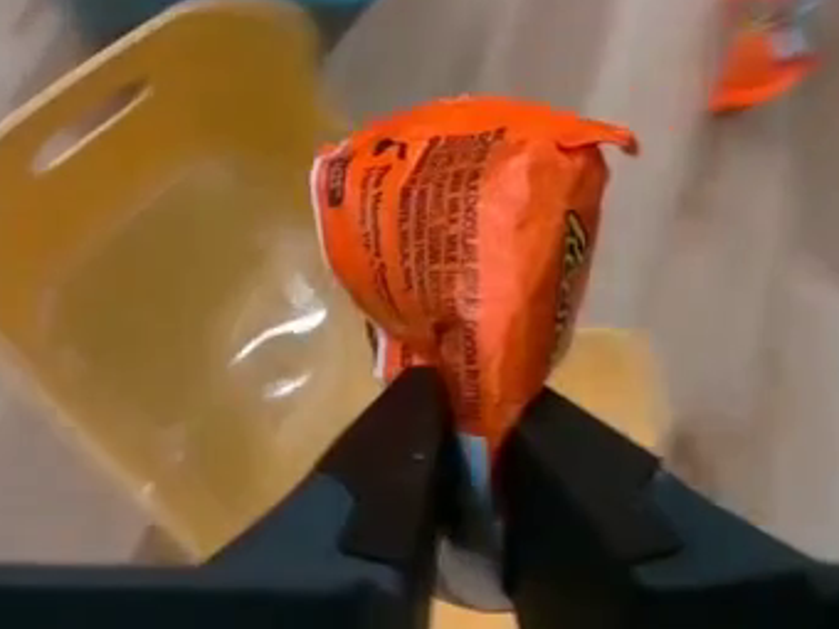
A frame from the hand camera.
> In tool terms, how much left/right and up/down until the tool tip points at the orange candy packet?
0.2 cm left / 2.6 cm up.
